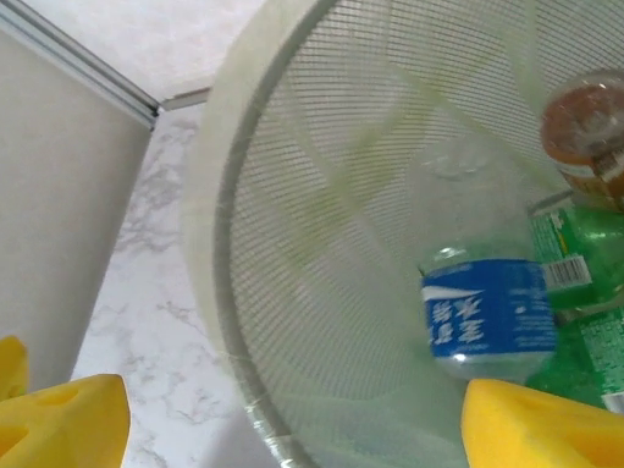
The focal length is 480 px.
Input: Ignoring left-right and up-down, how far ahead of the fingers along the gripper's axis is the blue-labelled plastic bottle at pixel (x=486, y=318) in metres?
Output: 0.129 meters
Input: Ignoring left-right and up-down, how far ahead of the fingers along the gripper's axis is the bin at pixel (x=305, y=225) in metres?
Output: 0.158 meters
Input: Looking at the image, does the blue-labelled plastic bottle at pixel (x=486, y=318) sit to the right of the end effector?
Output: yes
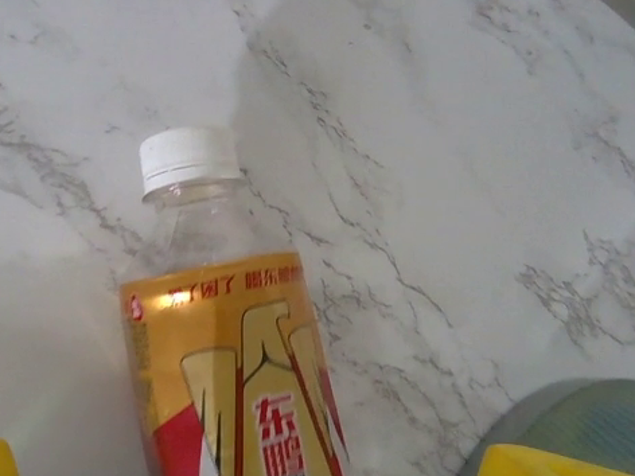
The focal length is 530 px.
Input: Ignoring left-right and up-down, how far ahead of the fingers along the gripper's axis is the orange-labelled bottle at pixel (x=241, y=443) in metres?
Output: 0.036 meters
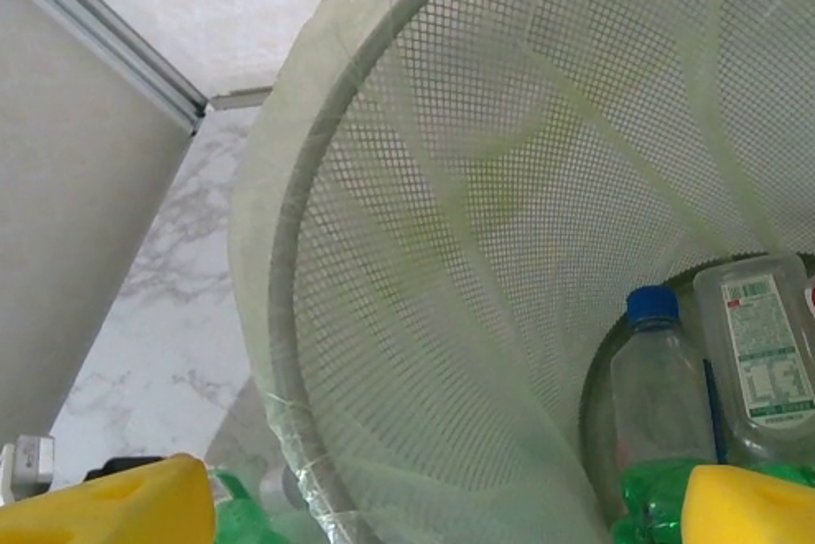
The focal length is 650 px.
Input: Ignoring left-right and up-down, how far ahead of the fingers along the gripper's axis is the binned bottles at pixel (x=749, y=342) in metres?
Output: 0.216 meters
